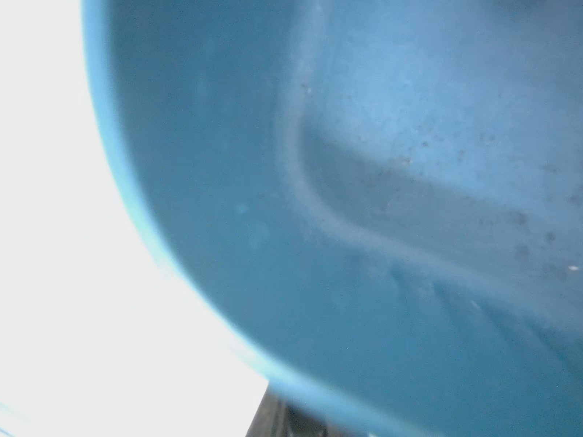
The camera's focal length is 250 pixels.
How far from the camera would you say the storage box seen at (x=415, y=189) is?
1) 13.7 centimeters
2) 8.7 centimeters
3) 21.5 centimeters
2
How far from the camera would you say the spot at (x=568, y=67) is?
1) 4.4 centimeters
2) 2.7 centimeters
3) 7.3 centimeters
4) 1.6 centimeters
3
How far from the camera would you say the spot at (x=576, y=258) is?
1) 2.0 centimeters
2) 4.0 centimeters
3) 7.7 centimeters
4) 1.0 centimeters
3
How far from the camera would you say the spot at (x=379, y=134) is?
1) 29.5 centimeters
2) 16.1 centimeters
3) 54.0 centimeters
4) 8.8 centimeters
4
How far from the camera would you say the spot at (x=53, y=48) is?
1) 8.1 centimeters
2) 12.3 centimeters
2
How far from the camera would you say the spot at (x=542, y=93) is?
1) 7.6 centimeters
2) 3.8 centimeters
1
